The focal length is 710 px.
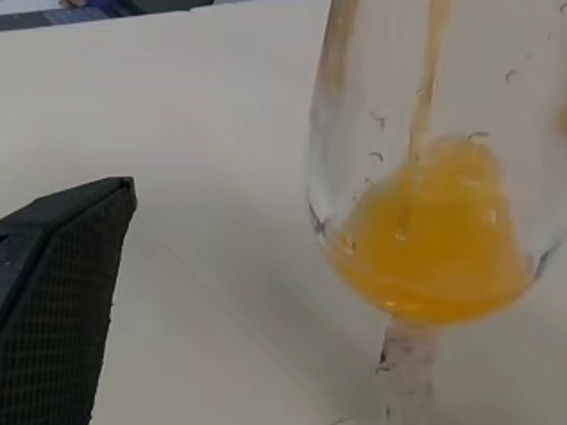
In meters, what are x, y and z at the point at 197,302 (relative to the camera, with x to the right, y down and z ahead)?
(-0.038, 0.040, 0.325)

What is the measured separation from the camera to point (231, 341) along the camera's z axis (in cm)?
30.4

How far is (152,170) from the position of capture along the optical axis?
427mm

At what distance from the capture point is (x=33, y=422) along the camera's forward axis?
7.0cm

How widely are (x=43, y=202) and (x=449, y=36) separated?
0.310 ft

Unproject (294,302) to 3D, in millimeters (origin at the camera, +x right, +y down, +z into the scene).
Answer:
(5, 40, 326)

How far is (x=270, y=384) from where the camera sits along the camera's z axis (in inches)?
11.15

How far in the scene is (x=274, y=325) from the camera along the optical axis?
0.31m

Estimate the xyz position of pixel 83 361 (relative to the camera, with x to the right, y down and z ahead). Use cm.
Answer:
(-2.2, 1.7, 8.2)

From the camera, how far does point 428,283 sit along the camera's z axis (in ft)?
0.56

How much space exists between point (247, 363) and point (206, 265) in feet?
0.23

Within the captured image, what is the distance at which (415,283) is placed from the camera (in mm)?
170

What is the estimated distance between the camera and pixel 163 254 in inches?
13.98

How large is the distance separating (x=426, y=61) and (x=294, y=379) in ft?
0.56

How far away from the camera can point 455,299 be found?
171mm
